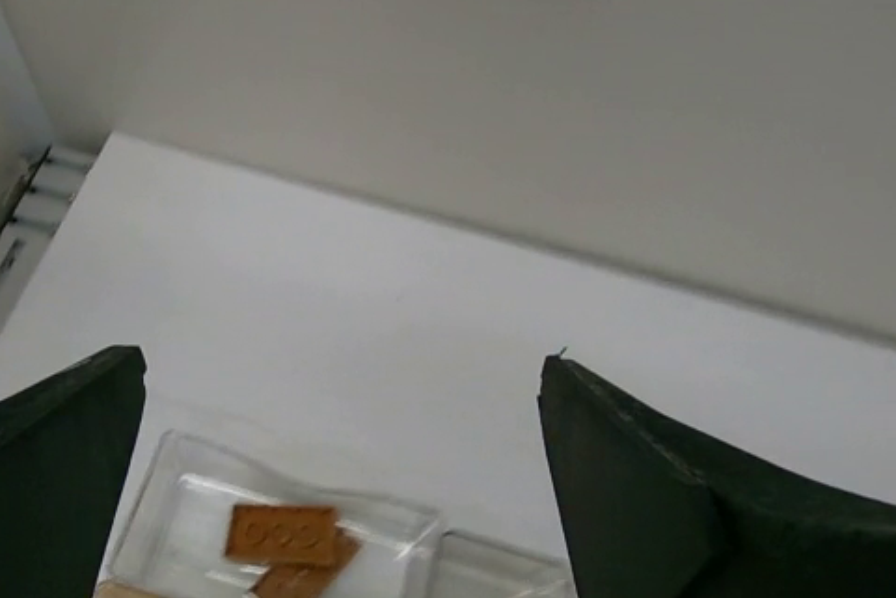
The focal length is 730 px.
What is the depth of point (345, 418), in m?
0.479
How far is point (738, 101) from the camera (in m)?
0.420
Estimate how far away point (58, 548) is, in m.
0.111
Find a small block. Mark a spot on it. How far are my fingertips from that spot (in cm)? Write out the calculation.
Where the fingertips would meet: pixel (337, 370), depth ≈ 14.9 cm
Small block: pixel (269, 533), depth ≈ 42.3 cm
Forward = object depth − fingertip depth = 42.3 − 14.9 = 27.4 cm
Right of the fingertips ≈ -5.1 cm
Down from the fingertips ≈ 12.6 cm
Total distance = √(forward² + right² + down²) = √(27.4² + (-5.1)² + 12.6²) = 30.6 cm
